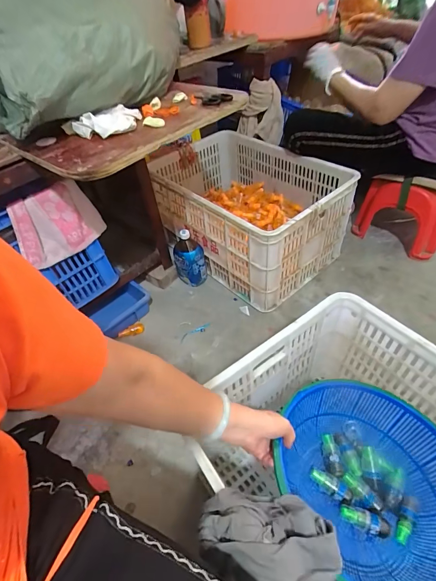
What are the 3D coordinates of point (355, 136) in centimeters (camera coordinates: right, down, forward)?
(41.5, -46.5, 96.2)

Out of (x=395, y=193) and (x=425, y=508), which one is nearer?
(x=425, y=508)

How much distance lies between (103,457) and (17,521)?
507 millimetres

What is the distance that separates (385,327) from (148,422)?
451 millimetres

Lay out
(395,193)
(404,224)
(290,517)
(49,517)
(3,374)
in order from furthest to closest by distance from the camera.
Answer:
(404,224)
(395,193)
(290,517)
(49,517)
(3,374)

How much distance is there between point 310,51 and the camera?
3.422ft

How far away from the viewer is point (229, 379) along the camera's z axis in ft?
1.75

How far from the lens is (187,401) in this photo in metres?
0.41

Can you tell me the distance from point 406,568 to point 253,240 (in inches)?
27.18

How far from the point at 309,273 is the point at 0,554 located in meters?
0.98

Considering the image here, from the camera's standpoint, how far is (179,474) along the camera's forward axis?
71.1 centimetres

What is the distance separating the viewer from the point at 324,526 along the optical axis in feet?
1.32

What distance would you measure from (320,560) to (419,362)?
1.189ft

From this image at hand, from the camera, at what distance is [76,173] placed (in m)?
0.53

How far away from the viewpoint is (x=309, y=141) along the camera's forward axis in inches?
39.11

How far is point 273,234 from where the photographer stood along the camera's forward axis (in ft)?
2.58

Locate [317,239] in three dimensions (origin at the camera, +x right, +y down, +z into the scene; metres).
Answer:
(0.304, -0.155, 0.970)

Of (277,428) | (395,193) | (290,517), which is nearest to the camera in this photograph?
(290,517)

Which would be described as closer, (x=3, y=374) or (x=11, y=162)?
(x=3, y=374)

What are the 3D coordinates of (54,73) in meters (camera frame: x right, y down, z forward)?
(-0.273, -0.362, 0.531)

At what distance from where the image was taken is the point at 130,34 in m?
0.72

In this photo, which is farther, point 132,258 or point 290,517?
point 132,258

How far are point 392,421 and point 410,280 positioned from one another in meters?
0.59
